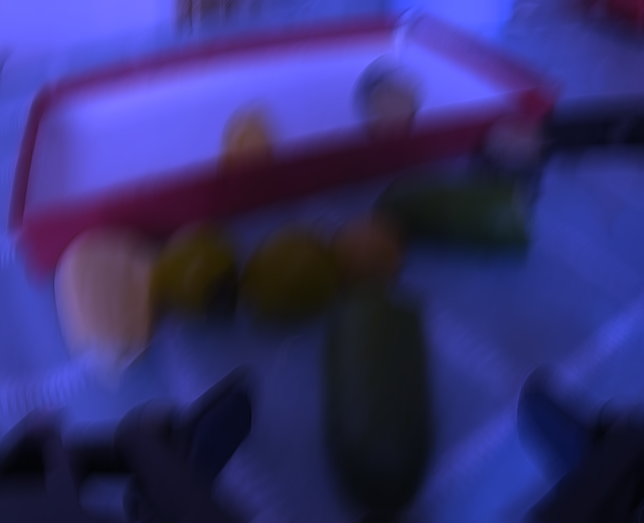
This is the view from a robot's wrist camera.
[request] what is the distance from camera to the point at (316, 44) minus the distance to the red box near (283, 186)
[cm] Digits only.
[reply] 15.8
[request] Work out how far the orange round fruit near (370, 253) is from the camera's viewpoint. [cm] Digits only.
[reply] 20.0
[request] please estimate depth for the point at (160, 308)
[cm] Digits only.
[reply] 20.5
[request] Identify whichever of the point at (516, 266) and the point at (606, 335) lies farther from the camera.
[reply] point at (516, 266)
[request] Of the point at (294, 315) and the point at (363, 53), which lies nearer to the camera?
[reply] point at (294, 315)
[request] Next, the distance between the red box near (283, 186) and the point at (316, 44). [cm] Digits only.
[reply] 21.3
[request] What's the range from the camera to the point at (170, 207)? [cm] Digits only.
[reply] 22.5
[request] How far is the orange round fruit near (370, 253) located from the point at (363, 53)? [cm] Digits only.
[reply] 28.2
